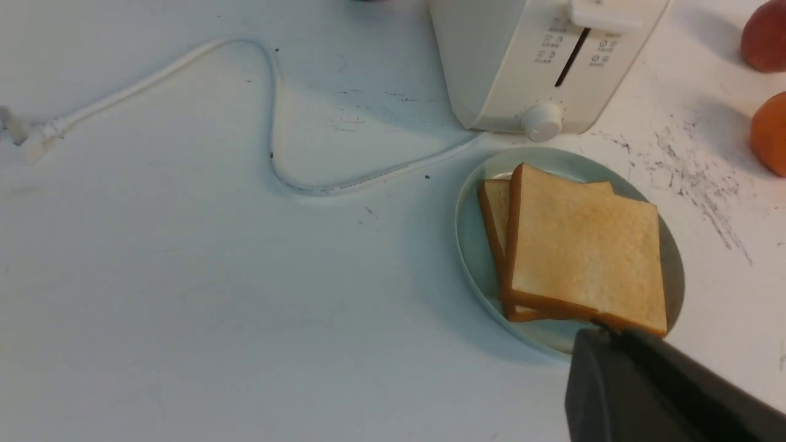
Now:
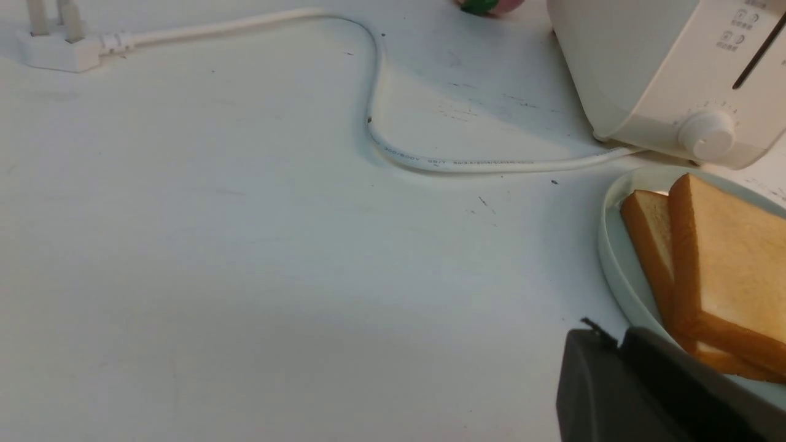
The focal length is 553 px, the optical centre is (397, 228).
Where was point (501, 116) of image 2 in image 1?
[384, 120]
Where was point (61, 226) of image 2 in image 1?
[59, 310]
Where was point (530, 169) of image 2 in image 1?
[407, 171]
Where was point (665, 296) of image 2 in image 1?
[497, 272]
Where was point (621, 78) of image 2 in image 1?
[474, 79]
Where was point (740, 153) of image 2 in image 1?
[574, 127]
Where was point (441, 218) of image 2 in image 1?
[335, 233]
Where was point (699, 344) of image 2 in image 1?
[516, 307]
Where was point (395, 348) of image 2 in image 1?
[305, 349]
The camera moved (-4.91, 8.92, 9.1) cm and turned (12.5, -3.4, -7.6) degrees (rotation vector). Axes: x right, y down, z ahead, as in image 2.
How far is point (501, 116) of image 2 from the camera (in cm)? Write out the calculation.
In image 1: (384, 120)
Lens distortion: small
Without the rotation = (384, 120) rotated by (-12.5, 3.4, 7.6) degrees = (423, 243)
Parallax in y = 243 − 116 = 127 px
Pixels from centre = 243 − 228 = 15 px
Depth = (focal length × move down − pixels from centre × move ahead) / parallax = (553 × 8.92 − 15 × 9.1) / 127 = (4932.76 − 136.5) / 127 = 4796.26 / 127 = 37.8 cm
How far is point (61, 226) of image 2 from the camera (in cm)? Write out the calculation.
In image 1: (59, 310)
Lens distortion: small
Without the rotation = (59, 310) rotated by (-12.5, 3.4, 7.6) degrees = (72, 389)
Parallax in y = 389 − 226 = 163 px
Pixels from centre = 389 − 228 = 161 px
Depth = (focal length × move down − pixels from centre × move ahead) / parallax = (553 × 8.92 − 161 × 9.1) / 163 = (4932.76 − 1465.1) / 163 = 3467.66 / 163 = 21.3 cm
